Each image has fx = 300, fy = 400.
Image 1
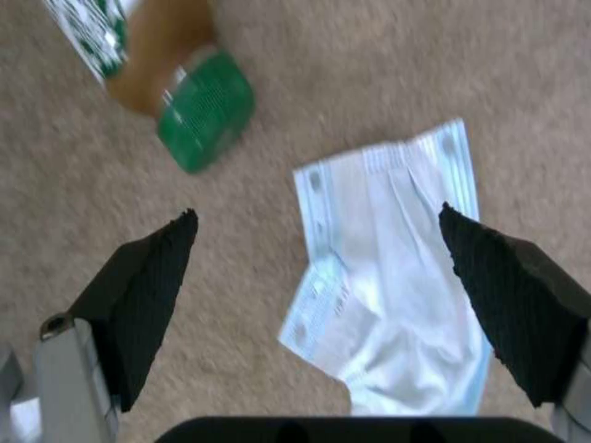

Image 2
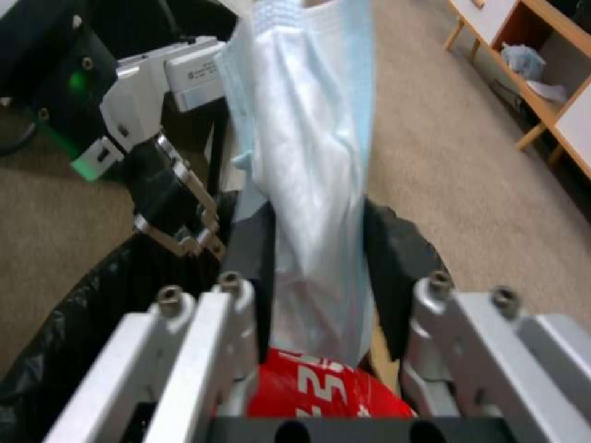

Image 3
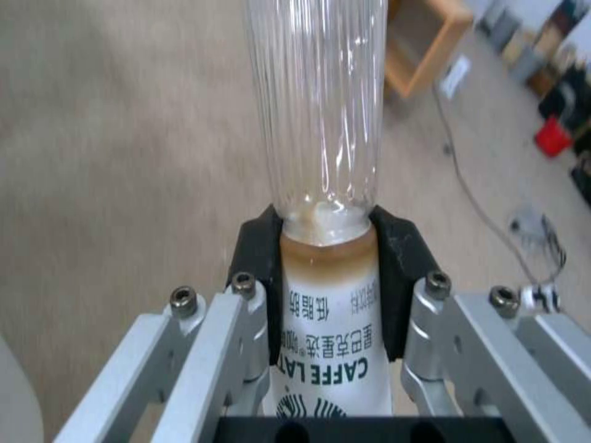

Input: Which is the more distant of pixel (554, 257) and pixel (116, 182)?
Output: Of pixel (554, 257) and pixel (116, 182), the camera is farther from pixel (554, 257).
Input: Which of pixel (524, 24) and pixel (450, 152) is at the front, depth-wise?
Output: Of pixel (450, 152) and pixel (524, 24), the one nearer the lens is pixel (450, 152).
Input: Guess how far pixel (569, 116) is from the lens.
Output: From where the picture was taken, pixel (569, 116) is about 86.9 inches away.
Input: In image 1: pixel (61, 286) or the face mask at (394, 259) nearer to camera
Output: Pixel (61, 286) and the face mask at (394, 259) differ in depth, and the closer of them is the face mask at (394, 259).
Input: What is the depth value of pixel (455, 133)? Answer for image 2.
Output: The camera sees pixel (455, 133) at a depth of 51.1 inches.
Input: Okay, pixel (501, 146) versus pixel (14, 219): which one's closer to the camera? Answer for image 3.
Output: In the comparison between pixel (501, 146) and pixel (14, 219), the closer to the camera is pixel (14, 219).
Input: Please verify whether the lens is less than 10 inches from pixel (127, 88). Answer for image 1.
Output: yep
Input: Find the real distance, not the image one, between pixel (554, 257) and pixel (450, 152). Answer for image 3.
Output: The Euclidean distance from pixel (554, 257) to pixel (450, 152) measures 23.2 inches.
